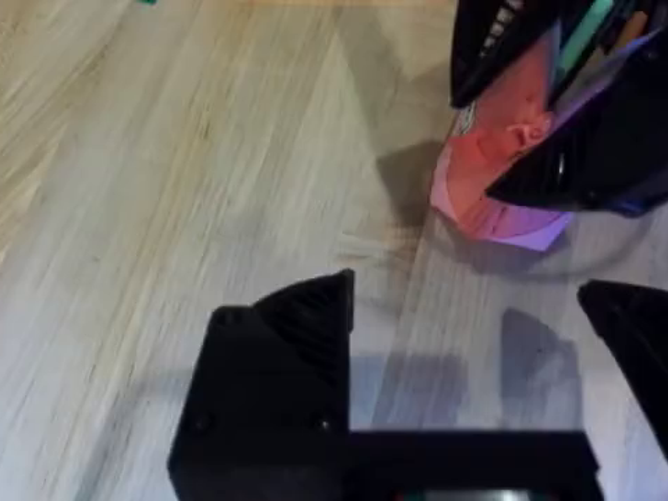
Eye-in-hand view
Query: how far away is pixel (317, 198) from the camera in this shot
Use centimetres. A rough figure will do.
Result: 31 cm
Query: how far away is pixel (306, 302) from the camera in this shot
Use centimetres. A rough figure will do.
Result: 12 cm
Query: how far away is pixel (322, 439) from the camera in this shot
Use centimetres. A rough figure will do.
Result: 8 cm
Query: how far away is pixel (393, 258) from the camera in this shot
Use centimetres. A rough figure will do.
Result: 30 cm
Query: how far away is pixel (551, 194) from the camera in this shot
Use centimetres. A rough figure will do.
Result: 19 cm
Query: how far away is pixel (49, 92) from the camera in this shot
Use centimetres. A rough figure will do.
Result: 33 cm
